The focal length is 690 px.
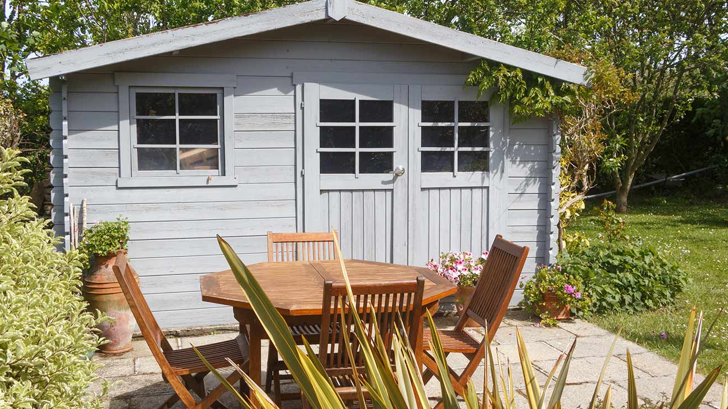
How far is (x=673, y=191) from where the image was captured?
16359 mm

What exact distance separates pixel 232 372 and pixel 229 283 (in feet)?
3.45

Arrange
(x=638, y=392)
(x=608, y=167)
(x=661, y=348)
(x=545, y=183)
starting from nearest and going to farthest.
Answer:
(x=638, y=392), (x=661, y=348), (x=545, y=183), (x=608, y=167)

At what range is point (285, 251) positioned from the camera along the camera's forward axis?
5.70m

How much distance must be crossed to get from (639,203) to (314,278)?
13.4 meters

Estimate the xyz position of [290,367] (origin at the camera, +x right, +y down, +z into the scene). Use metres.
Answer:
(-0.11, 0.25, 1.04)

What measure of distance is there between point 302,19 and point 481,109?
6.36ft

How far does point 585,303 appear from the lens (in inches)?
251

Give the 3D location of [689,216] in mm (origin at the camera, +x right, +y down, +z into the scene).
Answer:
(6255, 234, 13032)

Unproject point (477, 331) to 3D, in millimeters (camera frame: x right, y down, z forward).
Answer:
(1004, 1120, 6038)

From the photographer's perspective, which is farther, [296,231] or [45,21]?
[45,21]

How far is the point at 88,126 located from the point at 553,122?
4254mm

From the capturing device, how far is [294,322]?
3.43 m

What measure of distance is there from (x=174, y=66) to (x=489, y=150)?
2.99m

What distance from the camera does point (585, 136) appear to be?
7.65 m

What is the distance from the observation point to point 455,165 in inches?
260

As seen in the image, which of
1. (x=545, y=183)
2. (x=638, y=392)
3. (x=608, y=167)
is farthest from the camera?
(x=608, y=167)

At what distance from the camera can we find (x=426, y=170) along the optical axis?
6.58m

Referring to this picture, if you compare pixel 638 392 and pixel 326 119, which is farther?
pixel 326 119

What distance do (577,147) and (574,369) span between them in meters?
3.42

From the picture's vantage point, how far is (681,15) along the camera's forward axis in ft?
44.5

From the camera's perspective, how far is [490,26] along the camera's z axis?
49.0ft

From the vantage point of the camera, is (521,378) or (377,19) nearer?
(521,378)
